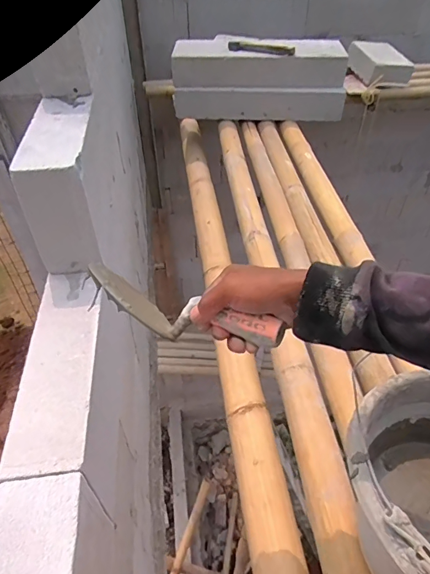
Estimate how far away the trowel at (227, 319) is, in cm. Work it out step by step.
Opposite edges: (89, 274), (284, 335)
True size ≈ 21.5 cm
Size in the image = √((284 - 89)² + (335 - 274)²) = 204 px
Focal length ≈ 410 px
Depth = focal length × true size / size in the image = 410 × 21.5 / 204 = 43.2 cm
